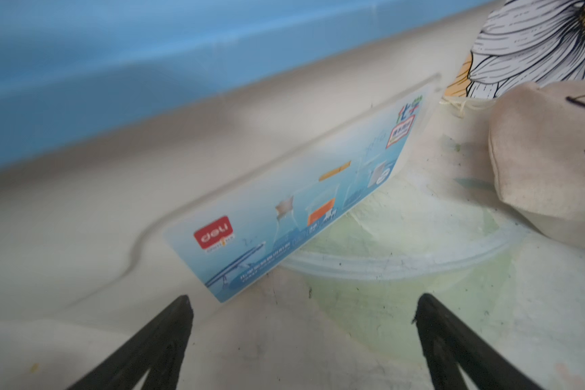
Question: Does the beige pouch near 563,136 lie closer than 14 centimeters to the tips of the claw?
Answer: no

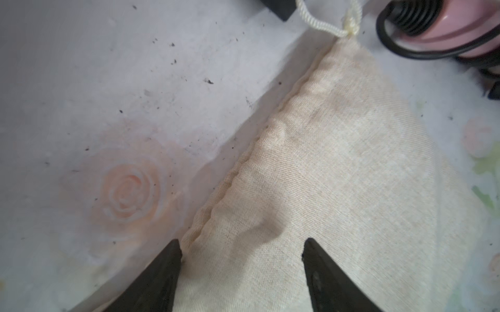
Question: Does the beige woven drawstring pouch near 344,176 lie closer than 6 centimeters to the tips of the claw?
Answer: no

